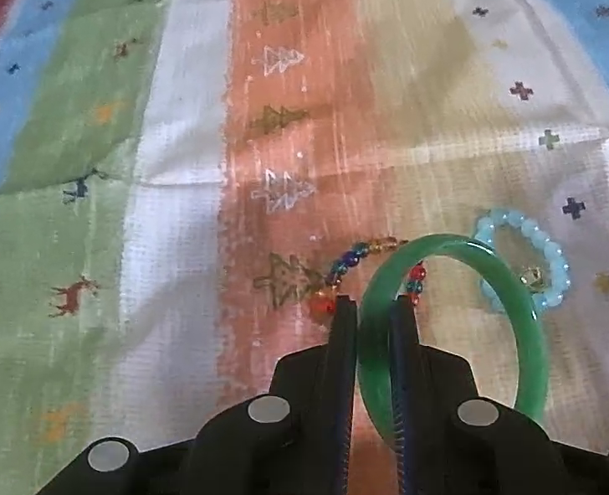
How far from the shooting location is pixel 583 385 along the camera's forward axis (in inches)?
9.90

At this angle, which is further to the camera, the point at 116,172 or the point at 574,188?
the point at 116,172

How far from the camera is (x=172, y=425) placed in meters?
0.26

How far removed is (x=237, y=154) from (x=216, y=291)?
10.5 centimetres

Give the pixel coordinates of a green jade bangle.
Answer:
(521,315)

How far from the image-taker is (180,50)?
414 millimetres

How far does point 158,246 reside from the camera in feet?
1.04

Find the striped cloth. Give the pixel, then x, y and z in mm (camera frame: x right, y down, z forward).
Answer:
(195, 139), at (-80, -76, 362)

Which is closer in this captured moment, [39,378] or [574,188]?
[39,378]

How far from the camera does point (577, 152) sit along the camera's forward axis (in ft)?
1.07

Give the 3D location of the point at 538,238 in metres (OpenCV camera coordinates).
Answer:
(0.146, -0.004, 0.299)

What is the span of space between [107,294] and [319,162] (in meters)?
0.17

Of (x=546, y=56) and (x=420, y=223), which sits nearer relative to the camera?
(x=420, y=223)

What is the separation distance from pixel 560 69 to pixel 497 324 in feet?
0.79

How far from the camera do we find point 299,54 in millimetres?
405

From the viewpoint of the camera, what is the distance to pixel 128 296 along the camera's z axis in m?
0.30

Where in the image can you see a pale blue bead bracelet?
[529,260]

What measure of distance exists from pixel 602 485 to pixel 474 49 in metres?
0.40

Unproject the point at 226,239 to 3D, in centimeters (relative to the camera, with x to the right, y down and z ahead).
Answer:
(-4.9, -0.5, 31.9)

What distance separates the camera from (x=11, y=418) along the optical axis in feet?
0.85
